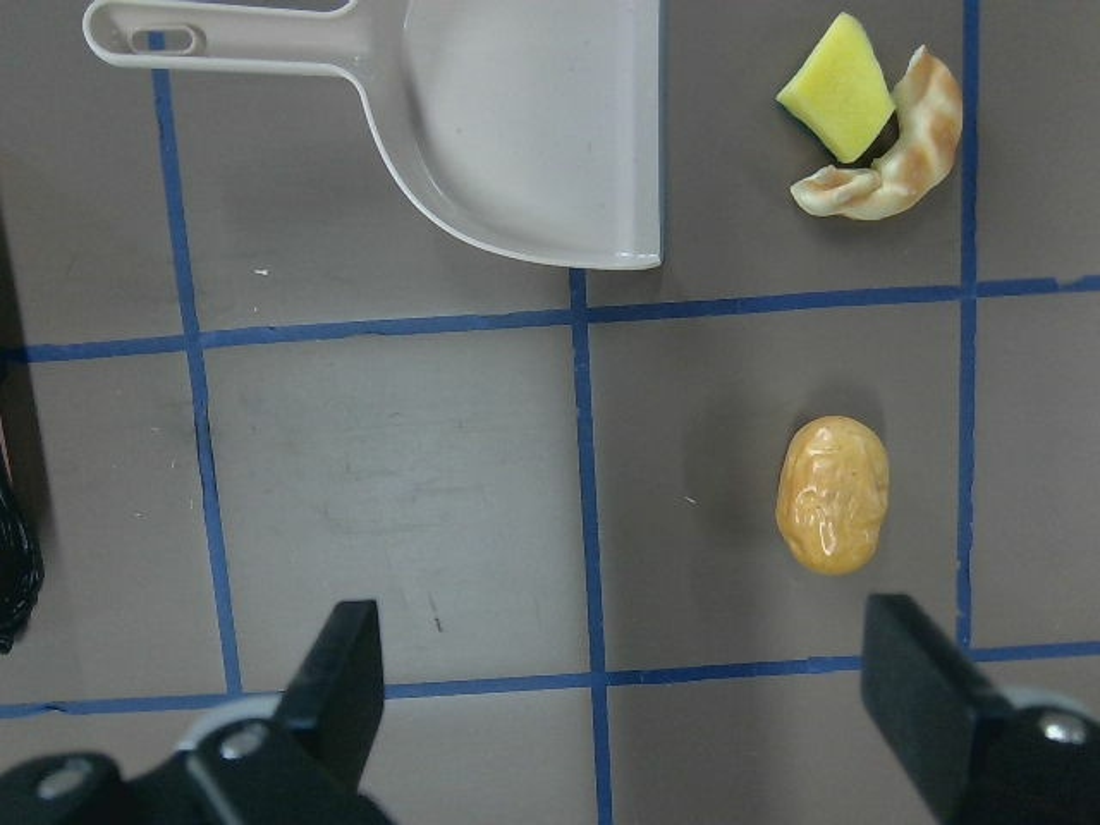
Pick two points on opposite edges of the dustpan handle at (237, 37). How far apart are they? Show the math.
Physical size: about 12.5 cm
Endpoints: (86, 37), (354, 37)
Apparent size = 354 - 86 = 268 px
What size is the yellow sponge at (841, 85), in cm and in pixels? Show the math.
Physical size: about 5.6 cm
Endpoints: (807, 59), (886, 119)
Apparent size = sqrt((886 - 807)^2 + (119 - 59)^2) = 99 px
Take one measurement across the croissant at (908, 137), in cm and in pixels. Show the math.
Physical size: about 9.6 cm
Endpoints: (839, 214), (957, 84)
Apparent size = sqrt((957 - 839)^2 + (214 - 84)^2) = 176 px
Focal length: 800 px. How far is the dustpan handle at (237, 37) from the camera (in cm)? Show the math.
Distance = focal length * physical size / apparent size = 800 * 12.5 / 268 = 37.3 cm
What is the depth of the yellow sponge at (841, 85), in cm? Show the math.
Distance = focal length * physical size / apparent size = 800 * 5.6 / 99 = 45.3 cm
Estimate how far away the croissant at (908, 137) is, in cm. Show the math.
Distance = focal length * physical size / apparent size = 800 * 9.6 / 176 = 43.6 cm
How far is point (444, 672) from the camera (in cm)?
52.6
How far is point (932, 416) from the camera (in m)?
0.504
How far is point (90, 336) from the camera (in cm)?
49.6
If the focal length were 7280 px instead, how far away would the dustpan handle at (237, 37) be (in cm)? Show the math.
Distance = focal length * physical size / apparent size = 7280 * 12.5 / 268 = 339.6 cm
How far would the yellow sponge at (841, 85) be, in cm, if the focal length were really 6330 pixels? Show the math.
Distance = focal length * physical size / apparent size = 6330 * 5.6 / 99 = 358.1 cm
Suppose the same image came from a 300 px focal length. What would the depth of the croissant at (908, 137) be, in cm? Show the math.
Distance = focal length * physical size / apparent size = 300 * 9.6 / 176 = 16.4 cm
